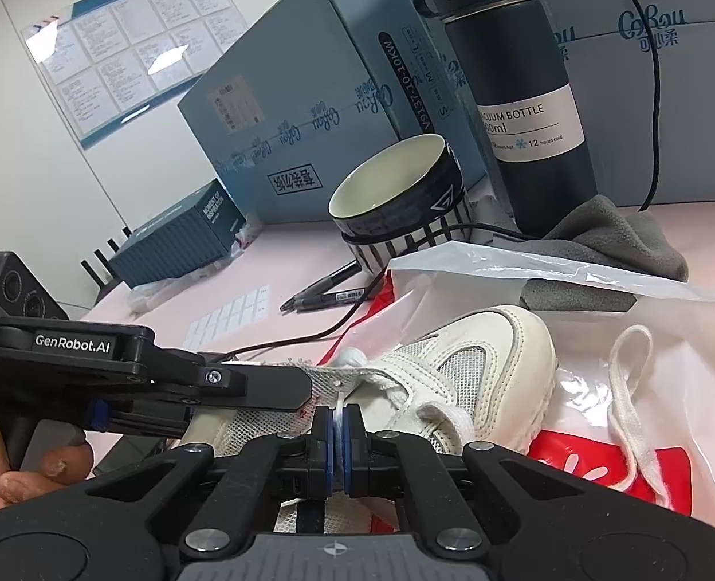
- shallower of the point at (30, 266) and the point at (14, 452): The point at (14, 452)
- shallower of the point at (559, 63) and the point at (12, 39): The point at (559, 63)
- shallower of the point at (502, 82) and the point at (291, 53): The point at (502, 82)
- the point at (285, 226) camera range: 27 in
- Euclidean distance the point at (502, 82) to the point at (291, 53): 11 in
- distance between the point at (559, 63) and the point at (30, 266): 82 in
